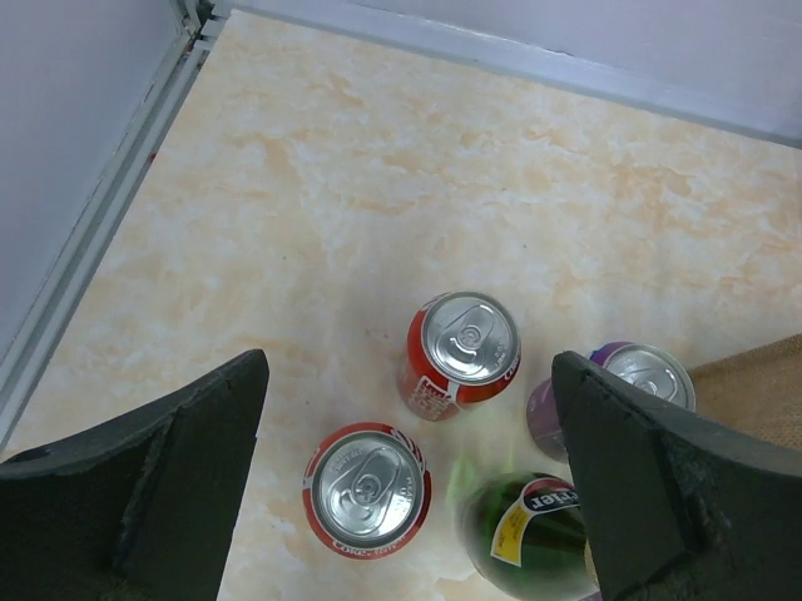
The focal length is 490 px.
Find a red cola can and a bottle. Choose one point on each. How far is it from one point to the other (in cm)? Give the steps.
Red cola can: pixel (366, 478), depth: about 23.3 cm
Bottle: pixel (521, 529), depth: about 22.7 cm
Gap in the image plane: about 7.6 cm
Depth gap = 23.3 - 22.7 = 0.6 cm
Straight-line distance = sqrt(gap in the image plane^2 + depth gap^2) = sqrt(7.6^2 + 0.6^2) = 7.6 cm
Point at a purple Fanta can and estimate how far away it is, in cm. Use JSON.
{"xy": [644, 366], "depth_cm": 26.9}
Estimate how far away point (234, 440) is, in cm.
12.3
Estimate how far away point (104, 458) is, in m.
0.072
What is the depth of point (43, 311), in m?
0.380
